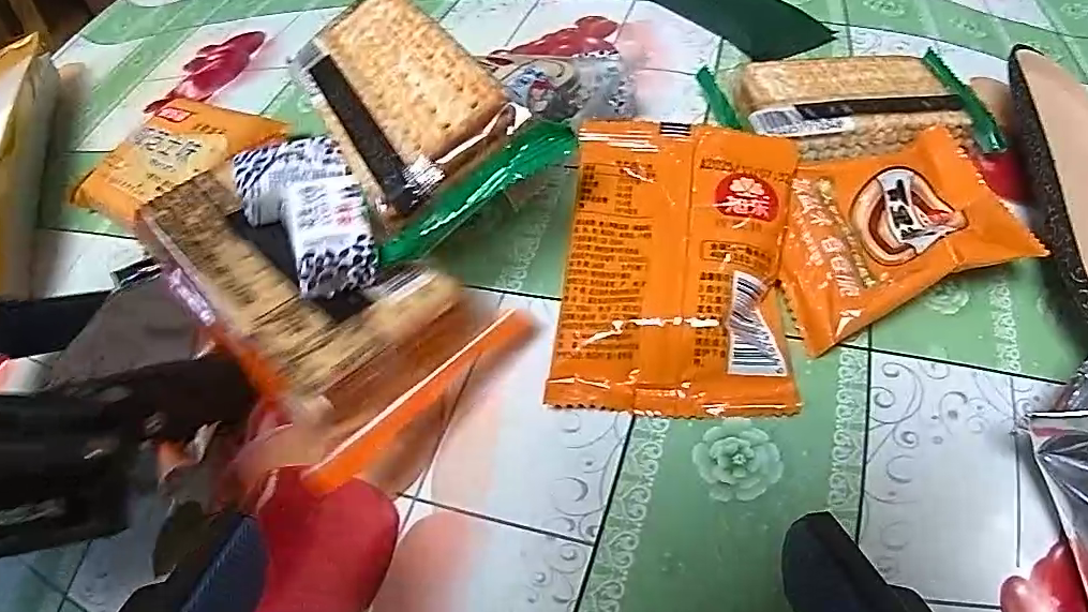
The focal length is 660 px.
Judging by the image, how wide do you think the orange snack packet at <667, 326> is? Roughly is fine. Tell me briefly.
About 57 mm, judging by the image.
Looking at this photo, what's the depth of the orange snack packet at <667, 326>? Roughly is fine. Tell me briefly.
Approximately 166 mm.
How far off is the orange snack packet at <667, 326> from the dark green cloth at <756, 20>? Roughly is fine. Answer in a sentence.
It comes to 179 mm.
